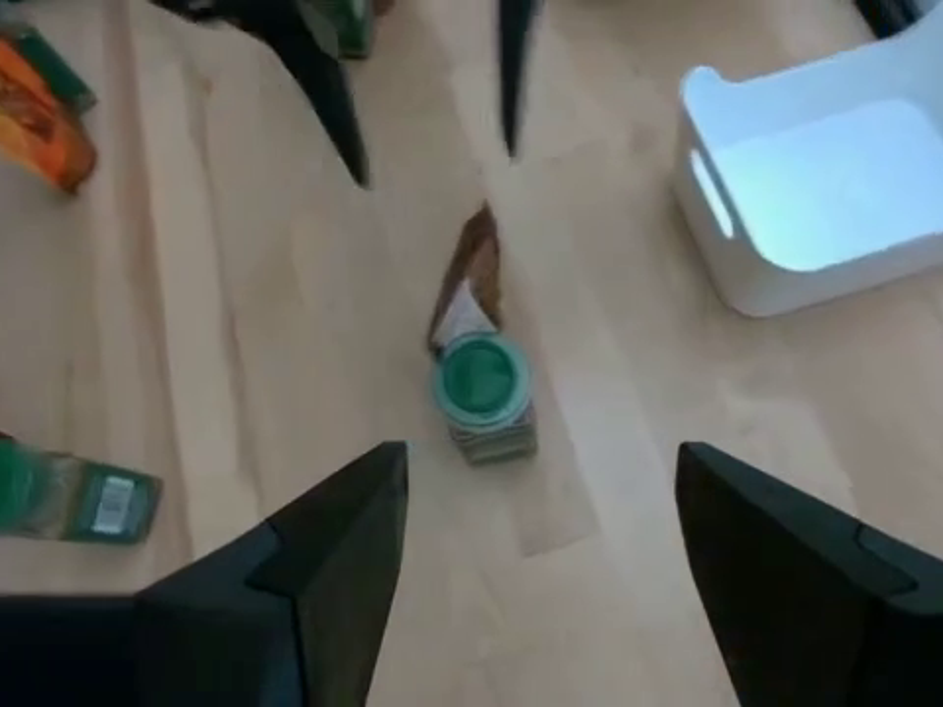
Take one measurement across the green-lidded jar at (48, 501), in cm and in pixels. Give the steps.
Actual span ≈ 4.1 cm
Endpoints: (46, 539), (51, 455)
Span in the image = √((51 − 46)² + (539 − 455)²) = 84 px
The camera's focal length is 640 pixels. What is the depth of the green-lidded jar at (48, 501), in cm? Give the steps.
Depth = focal length × actual span ÷ span in the image = 640 × 4.1 ÷ 84 = 31.2 cm
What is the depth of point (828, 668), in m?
0.067
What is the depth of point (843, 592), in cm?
6.4
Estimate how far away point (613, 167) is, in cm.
43.6
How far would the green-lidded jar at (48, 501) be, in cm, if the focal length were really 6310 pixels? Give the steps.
Depth = focal length × actual span ÷ span in the image = 6310 × 4.1 ÷ 84 = 308.0 cm
